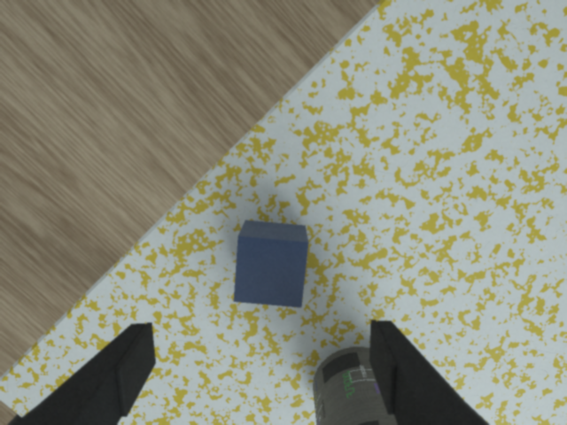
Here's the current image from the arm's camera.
farther one between the spot at pixel (58, 311) and the cube at pixel (271, 264) - the spot at pixel (58, 311)
farther from camera (the spot at pixel (104, 27) vs the spot at pixel (485, 219)) - the spot at pixel (104, 27)
camera-to-spot at pixel (547, 177) distance - 21.7 cm
the spot at pixel (159, 38) or the spot at pixel (119, 289) farther away - the spot at pixel (159, 38)
Euclidean distance the cube at pixel (271, 264) to the spot at pixel (159, 38) - 82.4 cm
the spot at pixel (58, 311) to the spot at pixel (547, 177) straight line - 109.1 cm
distance from the spot at pixel (485, 219) to the spot at pixel (119, 289) - 21.6 cm
